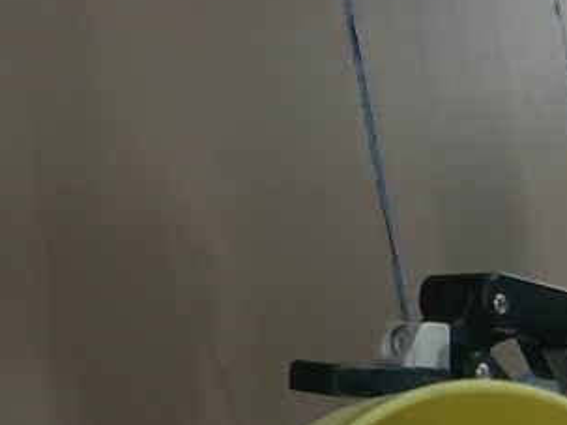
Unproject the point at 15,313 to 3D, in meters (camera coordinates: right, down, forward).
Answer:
(-0.148, 0.056, 0.480)

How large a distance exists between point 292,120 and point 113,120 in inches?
6.76

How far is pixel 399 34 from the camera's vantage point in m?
0.78

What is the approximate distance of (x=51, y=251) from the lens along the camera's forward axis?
498 millimetres

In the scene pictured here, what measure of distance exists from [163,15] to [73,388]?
0.25 m

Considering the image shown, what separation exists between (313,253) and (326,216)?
34 millimetres

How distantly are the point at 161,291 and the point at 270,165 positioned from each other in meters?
0.14

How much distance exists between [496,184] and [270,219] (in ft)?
1.09

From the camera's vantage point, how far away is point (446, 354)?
0.822 feet

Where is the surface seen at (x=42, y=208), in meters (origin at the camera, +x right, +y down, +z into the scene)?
(-0.139, -0.002, 0.496)

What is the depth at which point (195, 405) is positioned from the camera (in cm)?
57.3

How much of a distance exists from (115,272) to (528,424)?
0.34 metres

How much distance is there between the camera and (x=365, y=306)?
71.4cm

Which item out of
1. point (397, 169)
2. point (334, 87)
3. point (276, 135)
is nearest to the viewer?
point (276, 135)

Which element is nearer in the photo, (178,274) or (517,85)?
(178,274)

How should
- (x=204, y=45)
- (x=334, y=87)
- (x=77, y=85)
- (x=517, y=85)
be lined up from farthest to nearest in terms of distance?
(x=517, y=85) > (x=334, y=87) > (x=204, y=45) > (x=77, y=85)

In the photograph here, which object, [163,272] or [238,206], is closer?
[163,272]

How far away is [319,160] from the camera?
0.69 m

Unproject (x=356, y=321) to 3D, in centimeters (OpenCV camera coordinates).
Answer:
(5.6, 8.4, 70.2)

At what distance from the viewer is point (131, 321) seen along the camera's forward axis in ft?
1.77

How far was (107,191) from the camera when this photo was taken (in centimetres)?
53.1

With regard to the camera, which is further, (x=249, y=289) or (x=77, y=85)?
(x=249, y=289)

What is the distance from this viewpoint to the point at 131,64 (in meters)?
0.55
